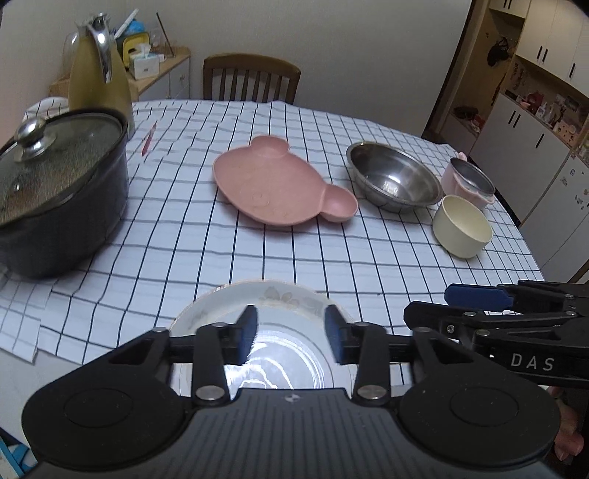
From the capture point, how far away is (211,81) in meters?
1.094

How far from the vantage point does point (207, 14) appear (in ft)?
2.793

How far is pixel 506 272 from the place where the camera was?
1.343 ft

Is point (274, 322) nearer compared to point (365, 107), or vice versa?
point (274, 322)

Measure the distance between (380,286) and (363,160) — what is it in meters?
0.268

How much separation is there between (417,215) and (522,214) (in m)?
2.091

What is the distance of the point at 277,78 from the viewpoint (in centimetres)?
108.7

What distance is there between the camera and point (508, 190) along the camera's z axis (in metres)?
1.831

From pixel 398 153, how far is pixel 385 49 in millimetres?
932

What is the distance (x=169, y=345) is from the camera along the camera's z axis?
85mm

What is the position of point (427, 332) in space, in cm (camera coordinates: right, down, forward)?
(5.0, 3.2, 9.0)

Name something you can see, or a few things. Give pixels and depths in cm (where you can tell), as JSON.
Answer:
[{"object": "table", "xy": [183, 220], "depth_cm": 35.9}, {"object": "white plate", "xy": [220, 306], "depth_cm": 26.2}, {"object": "steel bowl", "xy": [394, 177], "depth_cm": 52.1}, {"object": "metal insert", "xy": [468, 181]}, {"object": "lidded black pot", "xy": [62, 195], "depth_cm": 18.7}, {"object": "cream bowl", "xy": [461, 224]}]

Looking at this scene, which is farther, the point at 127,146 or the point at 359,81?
the point at 359,81

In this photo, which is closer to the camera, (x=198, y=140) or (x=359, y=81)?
(x=198, y=140)

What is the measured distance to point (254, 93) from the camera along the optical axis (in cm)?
116.4

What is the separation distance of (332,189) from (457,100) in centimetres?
317.2

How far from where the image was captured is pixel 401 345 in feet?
0.292

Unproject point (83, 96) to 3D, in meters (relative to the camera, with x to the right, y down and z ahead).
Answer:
(-0.378, -0.269, 0.336)
